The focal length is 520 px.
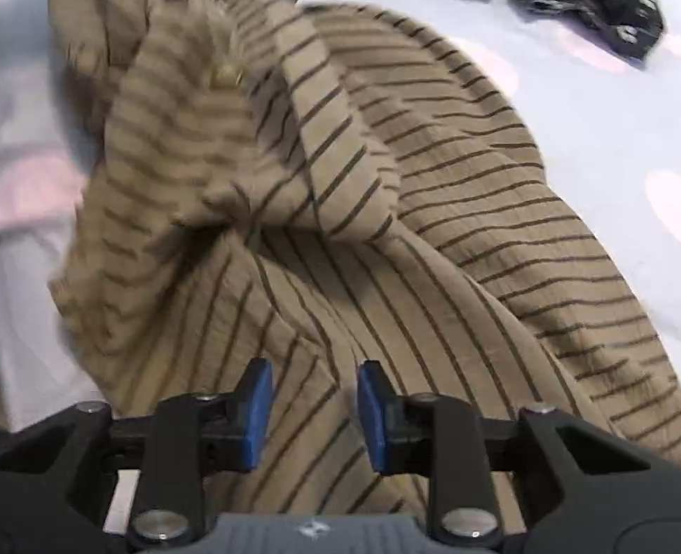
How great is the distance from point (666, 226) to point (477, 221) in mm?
163

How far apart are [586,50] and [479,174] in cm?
23.3

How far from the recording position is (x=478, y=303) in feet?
0.72

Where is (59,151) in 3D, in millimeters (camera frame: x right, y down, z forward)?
(-172, -75, 282)

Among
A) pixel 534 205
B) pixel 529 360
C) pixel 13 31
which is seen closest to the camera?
pixel 529 360

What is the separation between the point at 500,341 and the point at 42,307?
0.22 m

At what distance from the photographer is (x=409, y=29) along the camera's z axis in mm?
333

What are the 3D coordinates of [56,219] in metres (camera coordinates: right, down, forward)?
(-0.158, -0.030, 0.260)

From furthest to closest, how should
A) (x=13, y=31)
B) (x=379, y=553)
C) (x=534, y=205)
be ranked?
(x=13, y=31) > (x=534, y=205) > (x=379, y=553)

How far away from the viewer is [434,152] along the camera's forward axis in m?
0.28

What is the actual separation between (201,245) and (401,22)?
225mm

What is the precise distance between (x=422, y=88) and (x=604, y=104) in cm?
16.1

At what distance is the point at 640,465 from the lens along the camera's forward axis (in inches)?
2.68

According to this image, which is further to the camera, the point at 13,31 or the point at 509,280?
the point at 13,31

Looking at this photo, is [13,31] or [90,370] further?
[13,31]

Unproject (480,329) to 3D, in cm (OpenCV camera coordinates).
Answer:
(5.9, 2.3, 21.7)

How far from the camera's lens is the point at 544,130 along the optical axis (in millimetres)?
327

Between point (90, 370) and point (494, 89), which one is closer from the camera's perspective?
point (90, 370)

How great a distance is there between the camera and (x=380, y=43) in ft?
1.06

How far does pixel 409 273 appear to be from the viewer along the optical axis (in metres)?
0.22

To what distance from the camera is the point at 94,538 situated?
5.1 centimetres

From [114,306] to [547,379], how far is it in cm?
19.0

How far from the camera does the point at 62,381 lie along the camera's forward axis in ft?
0.73
